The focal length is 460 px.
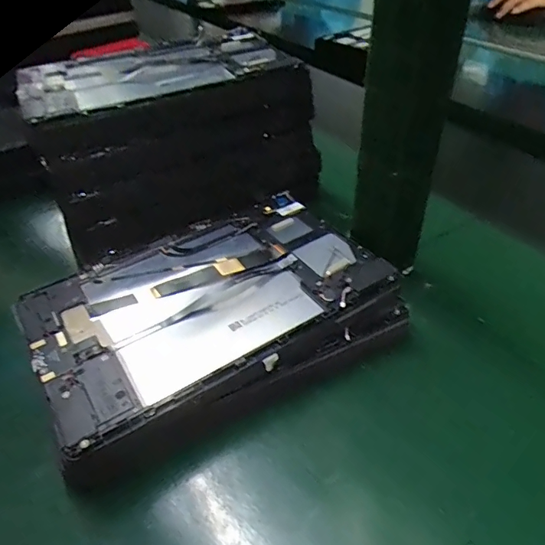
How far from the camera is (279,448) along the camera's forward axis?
0.280m

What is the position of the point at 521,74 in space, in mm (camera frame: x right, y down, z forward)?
(569, -452, 1049)

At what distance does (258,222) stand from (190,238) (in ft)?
0.189

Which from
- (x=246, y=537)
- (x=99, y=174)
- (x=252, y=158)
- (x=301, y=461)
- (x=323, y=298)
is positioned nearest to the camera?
(x=246, y=537)

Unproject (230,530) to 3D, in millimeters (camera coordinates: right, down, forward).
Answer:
(-22, 139, 247)

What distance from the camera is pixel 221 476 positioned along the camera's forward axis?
0.269m

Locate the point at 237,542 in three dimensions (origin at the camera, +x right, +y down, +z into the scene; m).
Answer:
(-0.018, 0.143, 0.243)

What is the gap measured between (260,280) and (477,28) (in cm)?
106.0

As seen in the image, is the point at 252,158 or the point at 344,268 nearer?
the point at 344,268

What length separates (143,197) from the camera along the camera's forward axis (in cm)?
41.0

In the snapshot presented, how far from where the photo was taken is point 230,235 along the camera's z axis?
0.379 meters

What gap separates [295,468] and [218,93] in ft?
1.004

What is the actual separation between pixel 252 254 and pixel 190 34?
1630 millimetres

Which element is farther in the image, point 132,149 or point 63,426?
point 132,149

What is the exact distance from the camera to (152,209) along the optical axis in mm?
428

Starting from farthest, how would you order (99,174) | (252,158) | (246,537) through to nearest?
(252,158)
(99,174)
(246,537)

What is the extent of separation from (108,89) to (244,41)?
6.17 inches

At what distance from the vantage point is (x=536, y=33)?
1078 mm

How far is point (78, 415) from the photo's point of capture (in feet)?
0.831

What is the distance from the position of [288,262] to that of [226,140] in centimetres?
15.0

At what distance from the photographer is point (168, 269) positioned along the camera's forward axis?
35.4 cm

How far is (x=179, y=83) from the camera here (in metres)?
0.426

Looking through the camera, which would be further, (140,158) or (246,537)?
(140,158)
